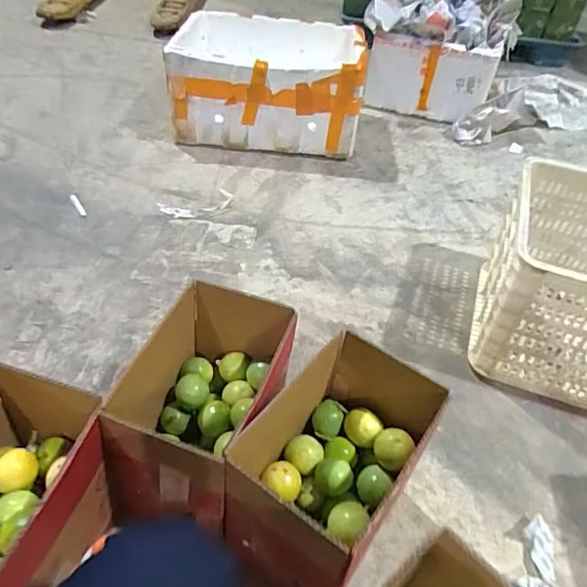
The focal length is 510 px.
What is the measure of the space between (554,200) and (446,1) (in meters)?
1.104

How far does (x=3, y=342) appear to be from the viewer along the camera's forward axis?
1.050 m

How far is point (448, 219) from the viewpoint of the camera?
1.547 m

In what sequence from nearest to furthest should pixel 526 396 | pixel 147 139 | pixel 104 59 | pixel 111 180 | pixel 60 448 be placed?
1. pixel 60 448
2. pixel 526 396
3. pixel 111 180
4. pixel 147 139
5. pixel 104 59

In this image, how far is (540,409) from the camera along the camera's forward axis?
1.033m

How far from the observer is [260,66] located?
1.515m

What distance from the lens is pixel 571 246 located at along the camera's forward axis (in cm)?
126.8

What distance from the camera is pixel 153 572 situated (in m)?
0.420

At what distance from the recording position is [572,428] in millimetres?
1010

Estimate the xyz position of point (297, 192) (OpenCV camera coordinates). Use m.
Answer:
(0.012, -0.310, 1.566)

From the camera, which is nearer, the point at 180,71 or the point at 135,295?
the point at 135,295

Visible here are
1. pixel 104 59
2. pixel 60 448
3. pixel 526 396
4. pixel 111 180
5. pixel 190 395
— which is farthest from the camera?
pixel 104 59

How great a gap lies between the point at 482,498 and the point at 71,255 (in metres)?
1.067

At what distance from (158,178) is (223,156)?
0.911 feet

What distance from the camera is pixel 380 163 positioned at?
1729 mm

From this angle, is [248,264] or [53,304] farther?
[248,264]

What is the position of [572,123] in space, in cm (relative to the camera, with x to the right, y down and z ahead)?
(112.3, -68.5, 205.2)

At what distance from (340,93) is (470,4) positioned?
0.818m

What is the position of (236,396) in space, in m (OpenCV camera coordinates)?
(-0.091, 0.164, 0.811)

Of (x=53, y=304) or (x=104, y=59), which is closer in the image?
(x=53, y=304)

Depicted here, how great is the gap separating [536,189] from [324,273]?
1.761ft

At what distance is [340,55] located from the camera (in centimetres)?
176.4

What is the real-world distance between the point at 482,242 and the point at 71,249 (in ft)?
3.682
